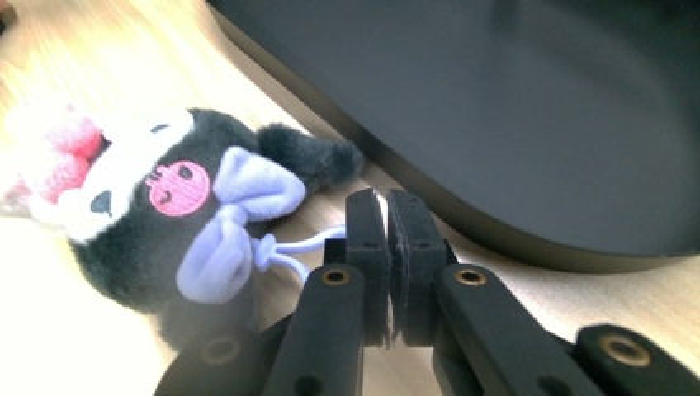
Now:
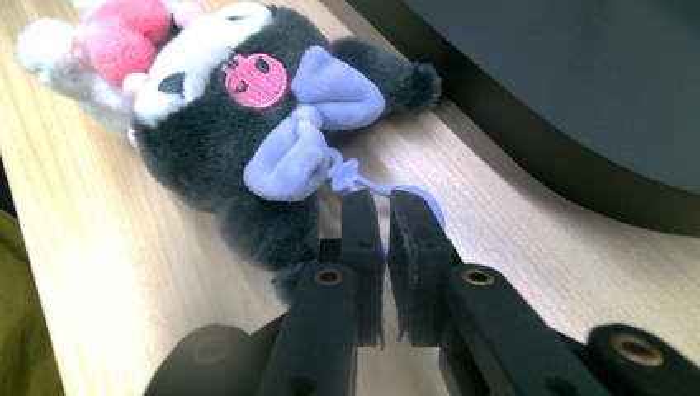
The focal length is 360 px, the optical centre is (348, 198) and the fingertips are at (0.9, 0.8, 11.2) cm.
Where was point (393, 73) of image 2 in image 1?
[314, 155]
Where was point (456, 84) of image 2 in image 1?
[380, 151]
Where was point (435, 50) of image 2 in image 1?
[353, 128]
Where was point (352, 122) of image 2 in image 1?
[275, 213]
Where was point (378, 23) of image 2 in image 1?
[308, 101]
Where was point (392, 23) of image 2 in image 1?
[316, 103]
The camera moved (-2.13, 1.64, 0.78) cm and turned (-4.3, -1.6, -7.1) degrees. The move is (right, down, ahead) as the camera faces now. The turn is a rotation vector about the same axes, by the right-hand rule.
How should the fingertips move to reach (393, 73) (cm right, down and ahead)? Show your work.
In image 1: (314, 155)
Lens distortion: small
Without the rotation = (314, 155) rotated by (4.3, 1.6, 7.1) degrees = (331, 124)
Disparity in x = 331 - 393 = -62 px
Pixels from centre = 331 - 348 = -17 px
Depth = (focal length × move right - pixels from centre × move ahead) / disparity = (360 × (-2.13) - (-17) × 0.78) / (-62) = (-766.8 - (-13.26)) / (-62) = -753.54 / (-62) = 12.2 cm
Right of the camera = (x - centre x) × depth / focal length = (393 - 348) × 12.2 / 360 = 1.5 cm
Down from the camera = (y - centre y) × depth / focal length = (73 - 198) × 12.2 / 360 = -4.2 cm
Offset = (right, down, depth) - fingertips = (1.5, -4.2, 12.2) - (0.9, 0.8, 11.2) = (0.6, -5.0, 1.0) cm
Between the fingers? no
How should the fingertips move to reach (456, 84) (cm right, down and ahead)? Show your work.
In image 1: (380, 151)
Lens distortion: small
Without the rotation = (380, 151) rotated by (4.3, 1.6, 7.1) degrees = (398, 128)
Disparity in x = 398 - 456 = -58 px
Pixels from centre = 398 - 348 = 50 px
Depth = (focal length × move right - pixels from centre × move ahead) / disparity = (360 × (-2.13) - 50 × 0.78) / (-58) = (-766.8 - 39) / (-58) = -805.8 / (-58) = 13.9 cm
Right of the camera = (x - centre x) × depth / focal length = (456 - 348) × 13.9 / 360 = 4.2 cm
Down from the camera = (y - centre y) × depth / focal length = (84 - 198) × 13.9 / 360 = -4.4 cm
Offset = (right, down, depth) - fingertips = (4.2, -4.4, 13.9) - (0.9, 0.8, 11.2) = (3.3, -5.2, 2.7) cm
Between the fingers? no
